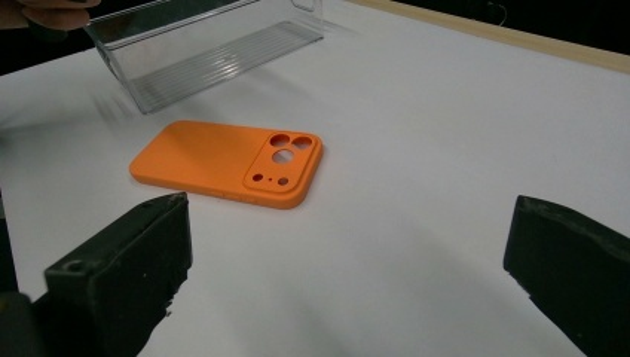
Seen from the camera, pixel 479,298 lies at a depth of 6.9 inches.
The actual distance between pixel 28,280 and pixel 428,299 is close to 10.1 inches.
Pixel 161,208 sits 2.8 inches from the camera.
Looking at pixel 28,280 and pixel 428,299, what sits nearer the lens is pixel 428,299.
